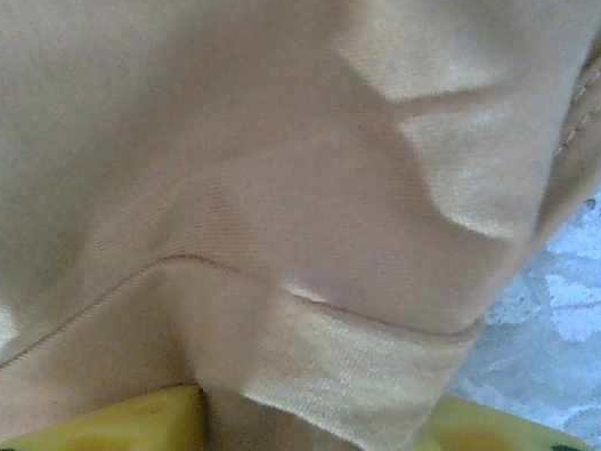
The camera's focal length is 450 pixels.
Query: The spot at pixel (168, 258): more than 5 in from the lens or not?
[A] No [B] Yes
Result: [A] No
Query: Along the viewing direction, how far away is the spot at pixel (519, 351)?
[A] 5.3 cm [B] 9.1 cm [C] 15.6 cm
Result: [B] 9.1 cm
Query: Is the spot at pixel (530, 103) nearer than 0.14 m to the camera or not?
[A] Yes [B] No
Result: [A] Yes
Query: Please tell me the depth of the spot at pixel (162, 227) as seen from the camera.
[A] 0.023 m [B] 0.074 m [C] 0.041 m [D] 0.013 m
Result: [B] 0.074 m
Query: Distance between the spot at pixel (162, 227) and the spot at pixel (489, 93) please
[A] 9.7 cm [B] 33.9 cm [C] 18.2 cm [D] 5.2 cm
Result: [D] 5.2 cm
